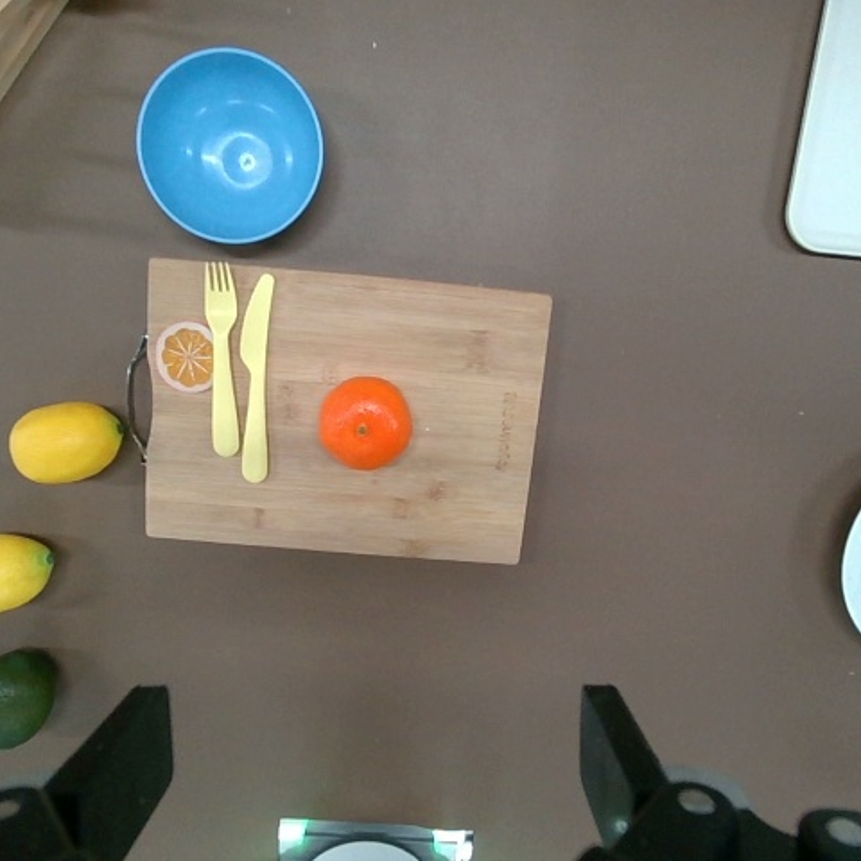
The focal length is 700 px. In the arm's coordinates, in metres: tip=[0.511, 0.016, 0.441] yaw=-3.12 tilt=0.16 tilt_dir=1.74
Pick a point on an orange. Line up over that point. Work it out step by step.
Orange: at (366, 420)
Where the gripper would land: (396, 395)
Gap right in the image ≈ -0.023 m
Gap up in the image ≈ -0.014 m
Image right, in the arm's axes = (cos(yaw), sin(yaw)) = (cos(-3.12), sin(-3.12)) = (-1.000, -0.022)
Image up, in the arm's axes = (-sin(yaw), cos(yaw)) = (0.022, -1.000)
Move = gap right × image right + gap up × image up = -0.023 × (-1.000, -0.022) + (-0.014) × (0.022, -1.000) = (0.023, 0.015) m
Target = tip + move = (0.511, 0.016) + (0.023, 0.015) = (0.534, 0.031) m
Length of the move = √(0.023² + 0.015²) = 0.027 m
Already lined up (within 0.02 m)? 0.027 ≥ 0.02, so no
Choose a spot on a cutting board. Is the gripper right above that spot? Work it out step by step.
Cutting board: at (461, 350)
Where the gripper would land: (396, 395)
Gap right in the image ≈ 0.055 m
Gap up in the image ≈ 0.030 m
Image right, in the arm's axes = (cos(yaw), sin(yaw)) = (cos(-3.12), sin(-3.12)) = (-1.000, -0.022)
Image up, in the arm's axes = (-sin(yaw), cos(yaw)) = (0.022, -1.000)
Move = gap right × image right + gap up × image up = 0.055 × (-1.000, -0.022) + 0.030 × (0.022, -1.000) = (-0.054, -0.031) m
Target = tip + move = (0.511, 0.016) + (-0.054, -0.031) = (0.457, -0.015) m
Length of the move = √((-0.054)² + (-0.031)²) = 0.062 m
Lined up (within 0.02 m)? 0.062 ≥ 0.02, so no
